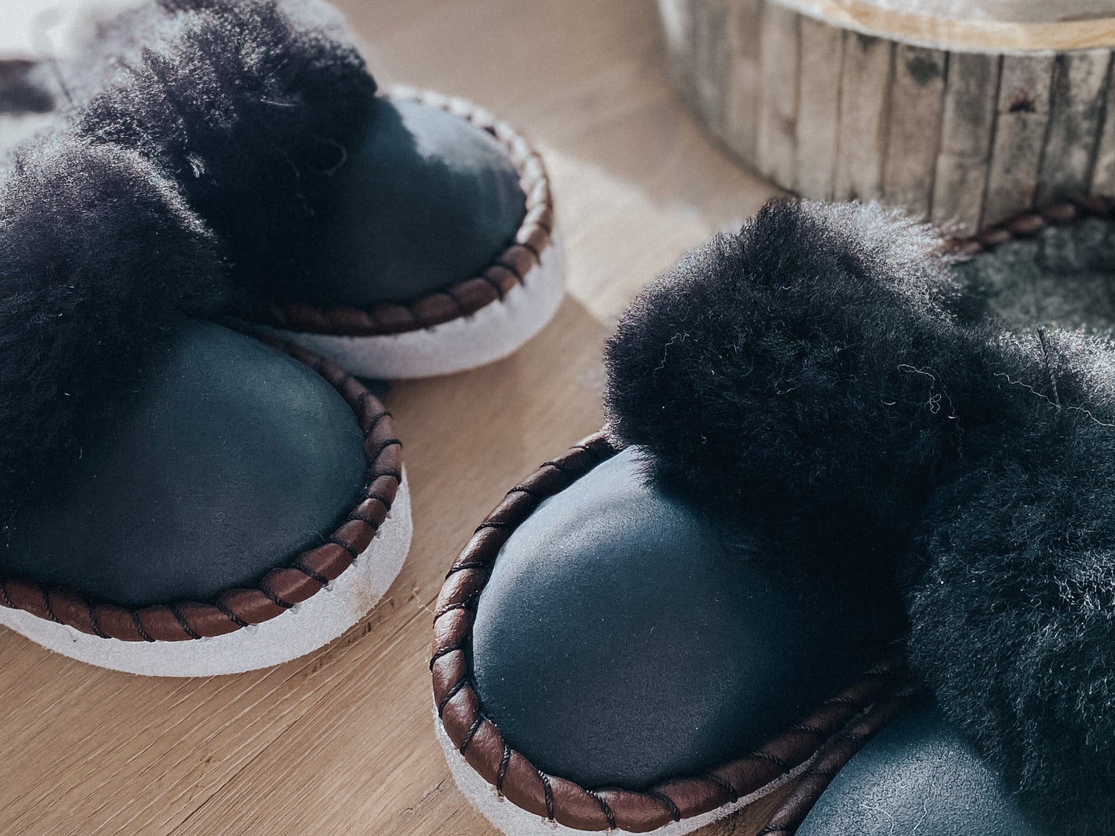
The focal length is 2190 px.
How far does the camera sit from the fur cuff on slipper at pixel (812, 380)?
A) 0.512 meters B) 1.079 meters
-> A
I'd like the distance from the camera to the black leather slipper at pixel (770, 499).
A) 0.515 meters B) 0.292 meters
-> A
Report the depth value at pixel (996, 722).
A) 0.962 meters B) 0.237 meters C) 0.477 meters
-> C
